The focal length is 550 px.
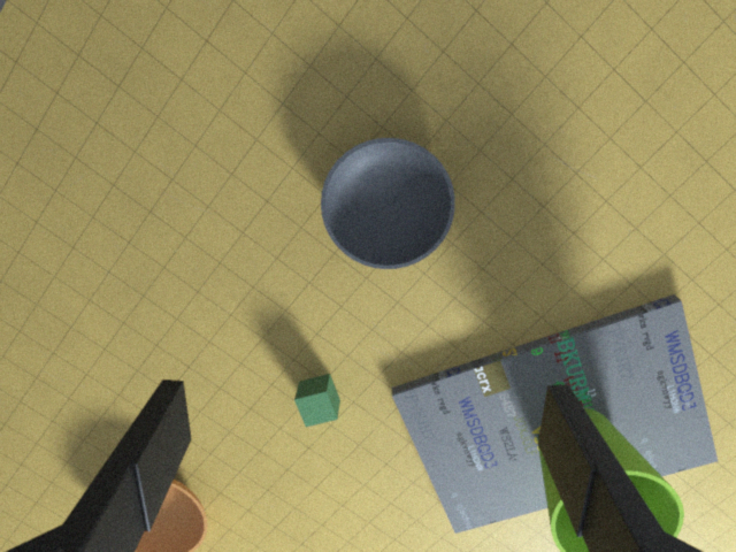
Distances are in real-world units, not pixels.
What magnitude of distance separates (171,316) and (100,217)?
9.3 cm

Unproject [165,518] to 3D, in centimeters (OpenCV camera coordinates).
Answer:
(-19.2, 22.9, 51.7)

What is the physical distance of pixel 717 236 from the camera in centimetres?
40.3

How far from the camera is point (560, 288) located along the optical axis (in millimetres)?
422

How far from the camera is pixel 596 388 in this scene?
441 millimetres

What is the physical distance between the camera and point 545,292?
424mm

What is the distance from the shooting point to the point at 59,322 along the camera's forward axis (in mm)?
449

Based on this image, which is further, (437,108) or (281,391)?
(281,391)

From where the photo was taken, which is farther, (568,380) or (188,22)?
(568,380)

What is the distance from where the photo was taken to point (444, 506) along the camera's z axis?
19.31 inches

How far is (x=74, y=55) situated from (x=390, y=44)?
216mm

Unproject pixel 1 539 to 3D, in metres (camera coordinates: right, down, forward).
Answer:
(-0.362, 0.261, 0.541)

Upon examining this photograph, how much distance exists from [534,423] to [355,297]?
18.4 cm

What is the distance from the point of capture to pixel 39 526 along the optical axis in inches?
20.95

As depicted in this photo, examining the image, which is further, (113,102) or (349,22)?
(113,102)

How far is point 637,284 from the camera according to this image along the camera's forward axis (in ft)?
1.375

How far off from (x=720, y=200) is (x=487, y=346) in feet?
0.654
